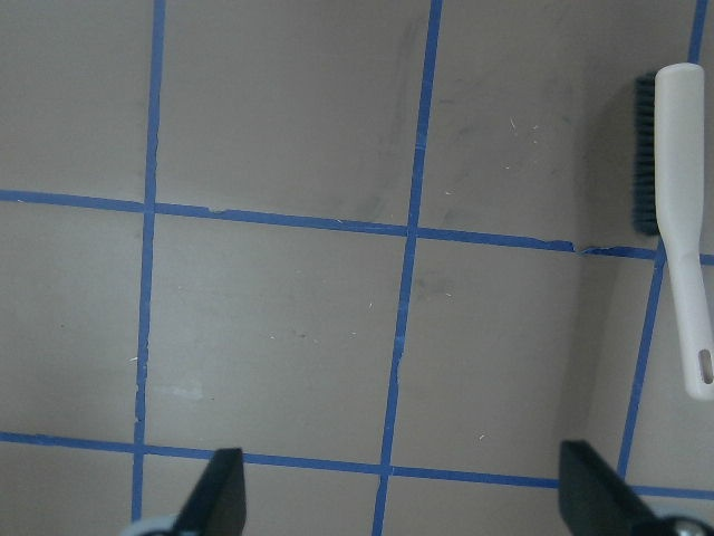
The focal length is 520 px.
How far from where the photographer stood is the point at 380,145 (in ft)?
1.536

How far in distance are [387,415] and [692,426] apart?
302 mm

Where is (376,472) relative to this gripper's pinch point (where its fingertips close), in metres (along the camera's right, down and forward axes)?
(0.006, 0.144, 0.354)

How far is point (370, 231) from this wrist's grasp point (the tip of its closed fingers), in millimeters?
333

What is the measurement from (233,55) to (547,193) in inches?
12.12

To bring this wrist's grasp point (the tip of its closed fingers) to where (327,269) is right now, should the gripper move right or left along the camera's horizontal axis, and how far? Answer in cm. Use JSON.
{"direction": "left", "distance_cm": 4.1}

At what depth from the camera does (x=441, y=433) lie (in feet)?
1.670

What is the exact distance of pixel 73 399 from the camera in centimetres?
50.1

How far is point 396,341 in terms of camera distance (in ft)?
1.624

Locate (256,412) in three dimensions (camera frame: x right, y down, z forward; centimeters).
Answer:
(-10.0, 13.9, 50.4)

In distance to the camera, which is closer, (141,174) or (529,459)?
(141,174)

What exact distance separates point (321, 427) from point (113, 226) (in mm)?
273

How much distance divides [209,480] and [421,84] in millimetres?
409

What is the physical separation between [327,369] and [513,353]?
180 millimetres

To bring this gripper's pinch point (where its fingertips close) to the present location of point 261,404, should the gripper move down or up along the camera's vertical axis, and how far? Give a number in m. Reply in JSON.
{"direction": "down", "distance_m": 0.073}

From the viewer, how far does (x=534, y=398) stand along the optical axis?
1.655ft

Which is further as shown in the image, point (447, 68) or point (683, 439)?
point (683, 439)

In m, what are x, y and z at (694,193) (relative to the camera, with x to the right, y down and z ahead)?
(0.278, -0.063, 0.427)

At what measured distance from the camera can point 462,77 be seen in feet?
1.509

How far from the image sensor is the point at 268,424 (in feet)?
1.660

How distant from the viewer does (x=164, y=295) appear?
19.15 inches

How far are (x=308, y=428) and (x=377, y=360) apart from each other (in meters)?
0.096

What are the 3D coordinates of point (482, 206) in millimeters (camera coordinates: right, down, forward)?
(114, -59, 477)

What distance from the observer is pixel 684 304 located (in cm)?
42.4
